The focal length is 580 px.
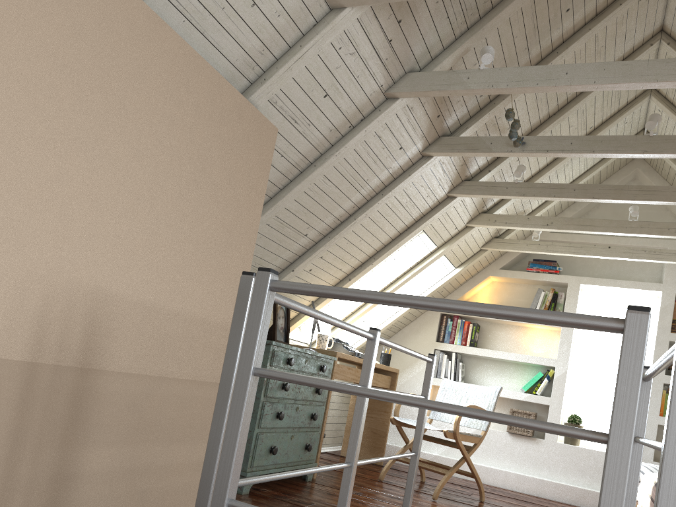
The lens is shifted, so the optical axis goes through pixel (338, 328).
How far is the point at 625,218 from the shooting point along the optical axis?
496 cm

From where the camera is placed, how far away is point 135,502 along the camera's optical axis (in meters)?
1.79

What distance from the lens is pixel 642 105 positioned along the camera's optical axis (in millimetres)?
3994

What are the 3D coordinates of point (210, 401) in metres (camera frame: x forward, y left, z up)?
(2.08, 0.46, -0.26)

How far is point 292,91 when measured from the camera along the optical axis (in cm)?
221

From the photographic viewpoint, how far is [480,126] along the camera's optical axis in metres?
3.04

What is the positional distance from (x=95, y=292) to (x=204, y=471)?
66 centimetres

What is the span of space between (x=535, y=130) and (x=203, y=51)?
2291mm

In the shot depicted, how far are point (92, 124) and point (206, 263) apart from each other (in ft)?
1.96

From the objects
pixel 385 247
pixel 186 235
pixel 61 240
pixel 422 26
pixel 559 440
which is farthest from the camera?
pixel 559 440

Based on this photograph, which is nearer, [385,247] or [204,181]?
[204,181]

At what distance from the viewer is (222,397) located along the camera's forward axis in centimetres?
119

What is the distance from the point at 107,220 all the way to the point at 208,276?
468 mm

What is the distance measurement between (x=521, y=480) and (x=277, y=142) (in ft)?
11.5

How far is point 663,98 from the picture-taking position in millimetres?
3775

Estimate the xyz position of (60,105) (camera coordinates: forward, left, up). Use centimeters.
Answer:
(138, 66, 53)

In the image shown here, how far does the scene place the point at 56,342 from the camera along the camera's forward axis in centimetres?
146

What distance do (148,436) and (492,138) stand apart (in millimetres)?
2161

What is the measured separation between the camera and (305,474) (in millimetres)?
1567

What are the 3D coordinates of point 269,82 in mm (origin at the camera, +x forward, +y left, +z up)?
(2059, 242, 875)

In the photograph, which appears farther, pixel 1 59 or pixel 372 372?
pixel 372 372

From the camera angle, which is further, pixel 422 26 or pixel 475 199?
pixel 475 199

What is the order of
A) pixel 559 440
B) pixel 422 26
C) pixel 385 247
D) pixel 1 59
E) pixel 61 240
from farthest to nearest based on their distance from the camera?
pixel 559 440
pixel 385 247
pixel 422 26
pixel 61 240
pixel 1 59
